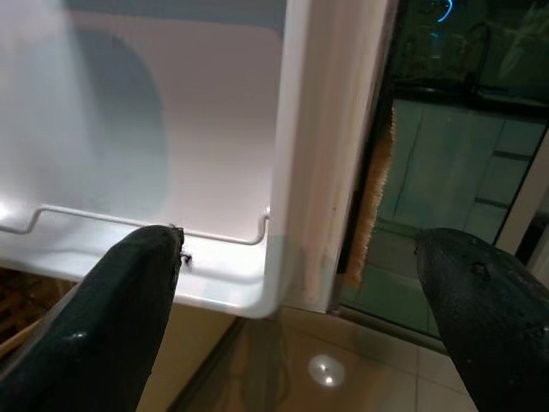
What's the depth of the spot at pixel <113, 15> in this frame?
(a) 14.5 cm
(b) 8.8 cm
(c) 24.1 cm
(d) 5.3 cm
c

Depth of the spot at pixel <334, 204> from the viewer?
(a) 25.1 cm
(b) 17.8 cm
a

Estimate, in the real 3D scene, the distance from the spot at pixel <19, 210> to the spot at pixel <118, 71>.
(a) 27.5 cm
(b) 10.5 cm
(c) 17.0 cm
c

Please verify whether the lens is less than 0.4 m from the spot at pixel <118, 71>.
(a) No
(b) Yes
b

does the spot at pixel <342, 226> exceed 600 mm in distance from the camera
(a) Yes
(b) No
b

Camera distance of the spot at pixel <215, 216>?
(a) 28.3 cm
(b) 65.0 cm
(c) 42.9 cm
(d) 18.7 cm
a

